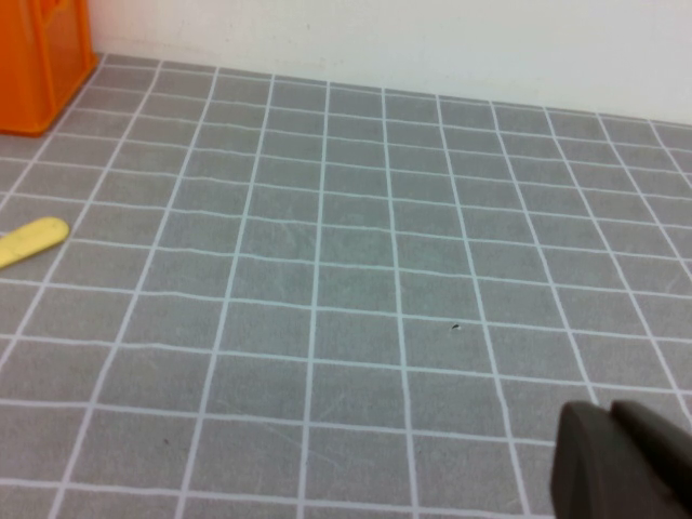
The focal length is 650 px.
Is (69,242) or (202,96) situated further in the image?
(202,96)

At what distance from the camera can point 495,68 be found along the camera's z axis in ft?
2.087

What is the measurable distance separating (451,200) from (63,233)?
0.910ft

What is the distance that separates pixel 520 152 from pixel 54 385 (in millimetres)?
423

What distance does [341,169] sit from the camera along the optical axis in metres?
0.525

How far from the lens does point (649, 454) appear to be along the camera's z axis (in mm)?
96

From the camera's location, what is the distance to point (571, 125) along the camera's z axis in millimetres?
634

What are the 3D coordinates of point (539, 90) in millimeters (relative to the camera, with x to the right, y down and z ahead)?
(192, -181, 650)

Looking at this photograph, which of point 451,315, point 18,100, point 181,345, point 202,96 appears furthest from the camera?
point 202,96

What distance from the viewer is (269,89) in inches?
24.15

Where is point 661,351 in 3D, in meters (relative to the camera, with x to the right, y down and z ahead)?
(0.194, 0.048, 0.406)

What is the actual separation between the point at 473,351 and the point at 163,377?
17.5 cm

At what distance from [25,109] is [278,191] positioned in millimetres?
192

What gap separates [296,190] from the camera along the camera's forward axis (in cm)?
49.2

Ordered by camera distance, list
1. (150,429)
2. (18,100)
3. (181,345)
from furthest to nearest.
(18,100) > (181,345) > (150,429)

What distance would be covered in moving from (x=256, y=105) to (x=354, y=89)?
0.104 m

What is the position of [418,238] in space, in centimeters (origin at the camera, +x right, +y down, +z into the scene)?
(5.3, -2.5, 46.4)

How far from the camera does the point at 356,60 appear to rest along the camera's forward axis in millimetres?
633

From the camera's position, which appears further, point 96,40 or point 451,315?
point 96,40

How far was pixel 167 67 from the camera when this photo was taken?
61.7cm

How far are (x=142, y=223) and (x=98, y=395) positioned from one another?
14.3cm

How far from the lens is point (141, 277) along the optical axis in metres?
0.399

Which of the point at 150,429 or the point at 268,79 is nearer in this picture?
the point at 150,429
